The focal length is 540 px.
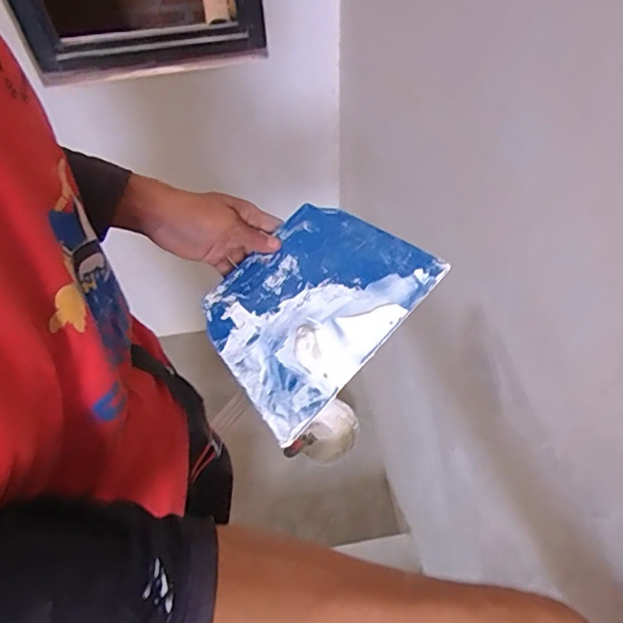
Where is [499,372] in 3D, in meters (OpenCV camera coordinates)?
(0.208, 0.068, 0.602)

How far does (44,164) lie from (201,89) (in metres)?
1.062

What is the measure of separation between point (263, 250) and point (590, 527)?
36.9 cm

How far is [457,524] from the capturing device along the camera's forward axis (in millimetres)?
859

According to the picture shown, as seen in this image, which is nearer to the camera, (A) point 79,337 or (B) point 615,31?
(A) point 79,337

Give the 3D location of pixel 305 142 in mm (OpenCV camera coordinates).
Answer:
(-15, -396, 1278)

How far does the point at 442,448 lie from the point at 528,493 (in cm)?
30.0

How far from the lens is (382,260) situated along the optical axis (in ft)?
1.667

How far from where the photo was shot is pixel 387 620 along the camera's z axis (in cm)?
34.6

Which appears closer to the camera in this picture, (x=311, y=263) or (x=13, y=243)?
(x=13, y=243)

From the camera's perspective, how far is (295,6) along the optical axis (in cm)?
110.9

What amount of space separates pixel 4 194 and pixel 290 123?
1.091 metres

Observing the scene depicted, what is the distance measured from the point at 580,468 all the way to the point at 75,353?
0.402 meters

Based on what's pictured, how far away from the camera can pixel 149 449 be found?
1.622 feet

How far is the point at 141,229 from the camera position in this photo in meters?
0.487

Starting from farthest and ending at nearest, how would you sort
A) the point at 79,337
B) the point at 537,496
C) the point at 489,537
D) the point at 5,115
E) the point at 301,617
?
1. the point at 489,537
2. the point at 537,496
3. the point at 301,617
4. the point at 79,337
5. the point at 5,115

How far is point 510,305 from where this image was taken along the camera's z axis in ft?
1.748

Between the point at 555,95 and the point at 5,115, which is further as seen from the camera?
the point at 555,95

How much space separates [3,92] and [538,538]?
1.952 ft

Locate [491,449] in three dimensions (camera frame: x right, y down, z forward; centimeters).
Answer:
(21.9, 16.8, 66.2)

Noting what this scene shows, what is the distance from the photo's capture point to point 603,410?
40.8 centimetres

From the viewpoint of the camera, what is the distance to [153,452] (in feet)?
1.644

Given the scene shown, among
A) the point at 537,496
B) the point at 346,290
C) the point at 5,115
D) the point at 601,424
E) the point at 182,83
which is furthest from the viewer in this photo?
the point at 182,83
